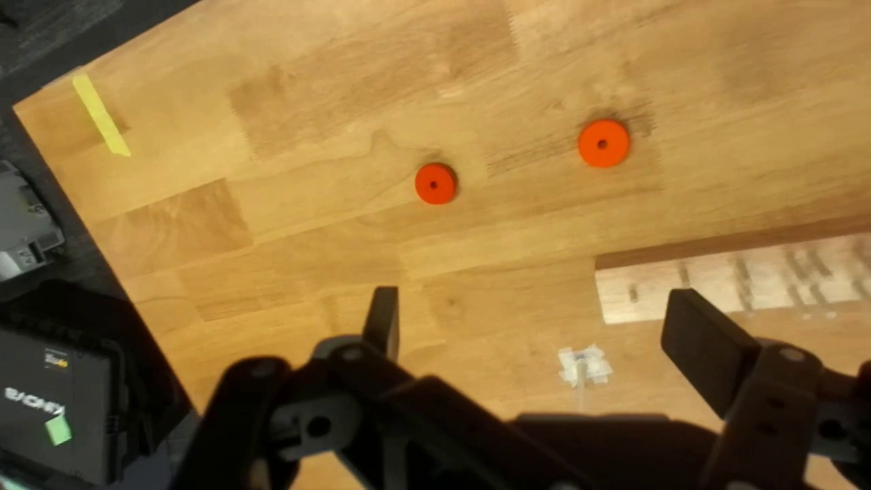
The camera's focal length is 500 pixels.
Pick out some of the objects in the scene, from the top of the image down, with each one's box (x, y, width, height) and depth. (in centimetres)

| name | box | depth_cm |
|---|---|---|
| wooden board | [16, 0, 855, 427] | 47.9 |
| yellow tape strip | [73, 75, 58, 82] | 51.4 |
| orange round disc | [578, 119, 51, 48] | 38.6 |
| gray plastic device | [0, 160, 65, 122] | 169.1 |
| orange round disc | [415, 163, 42, 42] | 44.0 |
| wooden board | [595, 214, 276, 110] | 37.4 |
| black plastic case | [0, 314, 130, 171] | 155.7 |
| white tape piece | [558, 344, 55, 43] | 47.4 |

